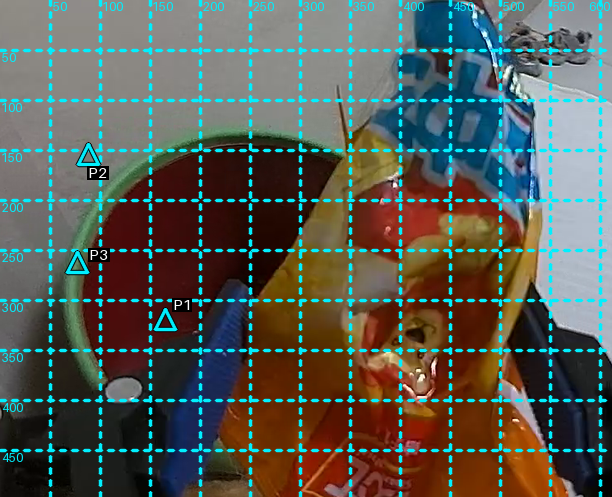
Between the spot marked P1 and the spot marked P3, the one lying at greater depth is the spot marked P1.
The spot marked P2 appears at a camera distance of 43.7 centimeters.
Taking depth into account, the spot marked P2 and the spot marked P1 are 16.5 centimeters apart.
